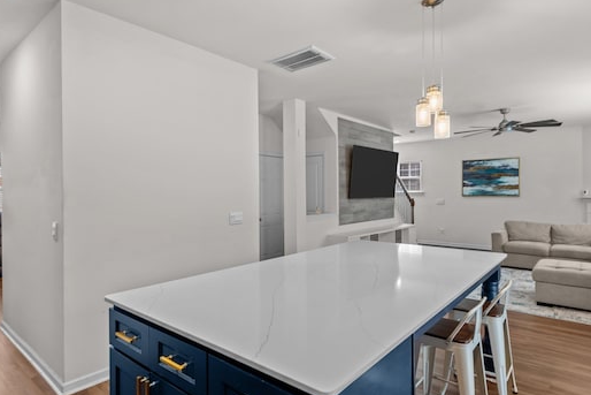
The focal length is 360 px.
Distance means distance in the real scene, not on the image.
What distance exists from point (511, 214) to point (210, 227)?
725cm

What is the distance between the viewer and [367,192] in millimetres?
6624

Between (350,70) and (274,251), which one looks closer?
(350,70)

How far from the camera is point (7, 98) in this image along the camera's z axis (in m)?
3.28

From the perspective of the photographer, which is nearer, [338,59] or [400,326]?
[400,326]

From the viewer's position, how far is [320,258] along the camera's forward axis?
2497mm

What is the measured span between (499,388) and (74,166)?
298cm

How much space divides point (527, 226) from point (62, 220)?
7140 millimetres

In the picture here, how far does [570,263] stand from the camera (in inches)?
180

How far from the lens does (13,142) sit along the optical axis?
10.3ft

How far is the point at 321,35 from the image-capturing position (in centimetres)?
299

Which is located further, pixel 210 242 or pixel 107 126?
pixel 210 242

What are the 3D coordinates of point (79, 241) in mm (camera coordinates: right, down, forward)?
(-1461, 296, 2400)

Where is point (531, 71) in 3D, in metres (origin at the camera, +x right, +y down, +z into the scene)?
(2.55, -1.36, 4.05)

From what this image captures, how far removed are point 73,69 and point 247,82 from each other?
5.45 ft

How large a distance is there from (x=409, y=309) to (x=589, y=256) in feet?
18.9

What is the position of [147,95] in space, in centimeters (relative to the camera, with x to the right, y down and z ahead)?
(-116, -80, 278)

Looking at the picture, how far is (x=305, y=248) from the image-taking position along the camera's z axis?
5.03m

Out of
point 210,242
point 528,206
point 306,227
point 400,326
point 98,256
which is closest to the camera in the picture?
point 400,326

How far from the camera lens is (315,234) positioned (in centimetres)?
528

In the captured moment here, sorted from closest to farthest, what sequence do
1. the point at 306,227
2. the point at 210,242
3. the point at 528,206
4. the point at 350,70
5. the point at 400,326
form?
the point at 400,326 < the point at 210,242 < the point at 350,70 < the point at 306,227 < the point at 528,206

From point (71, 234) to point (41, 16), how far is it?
1.61m

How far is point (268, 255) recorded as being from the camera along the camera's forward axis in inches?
231
